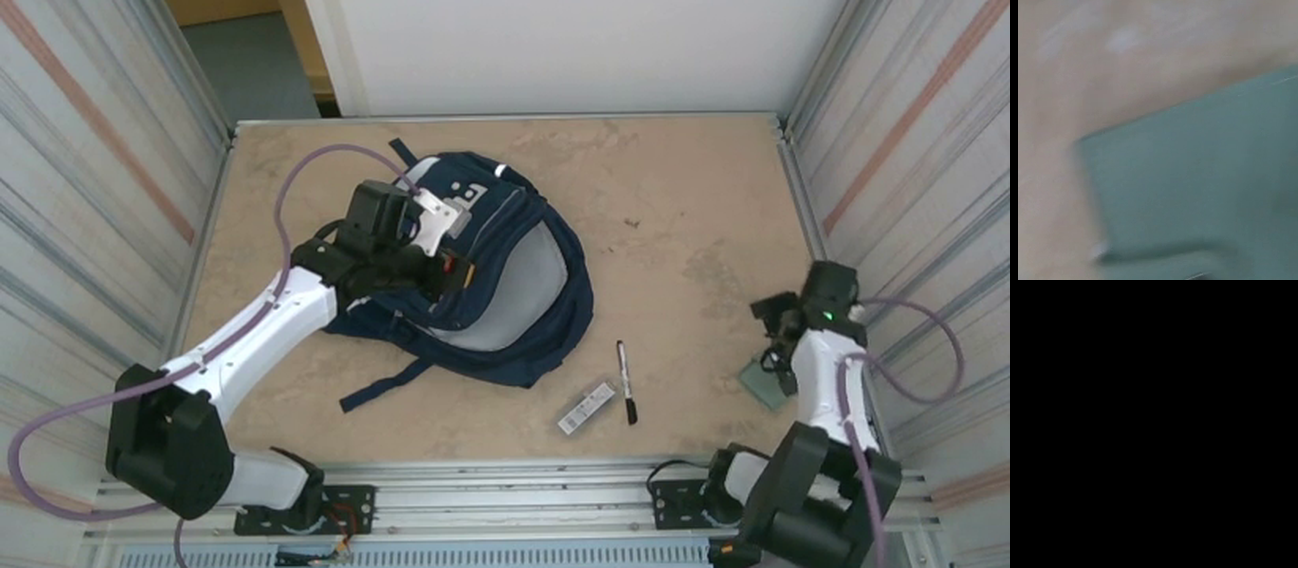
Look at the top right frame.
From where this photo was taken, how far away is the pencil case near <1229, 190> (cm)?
I'd say 13.0 cm.
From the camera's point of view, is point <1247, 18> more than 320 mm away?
No.
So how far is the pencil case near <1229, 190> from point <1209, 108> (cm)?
They're about 2.6 cm apart.
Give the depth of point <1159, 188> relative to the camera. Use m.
Somewhere near 0.136 m.
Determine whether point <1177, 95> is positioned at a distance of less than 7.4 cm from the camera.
No.
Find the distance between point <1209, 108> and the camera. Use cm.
I'd say 13.1 cm.
